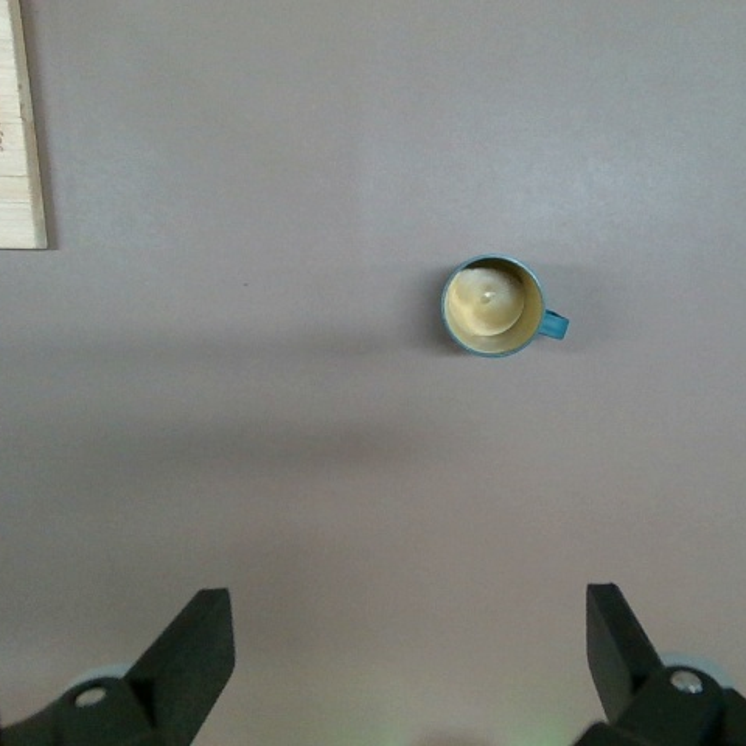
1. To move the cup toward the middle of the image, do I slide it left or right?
left
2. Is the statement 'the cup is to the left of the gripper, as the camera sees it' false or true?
false
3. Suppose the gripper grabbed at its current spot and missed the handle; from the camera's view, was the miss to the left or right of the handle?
left
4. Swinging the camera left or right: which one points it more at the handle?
right
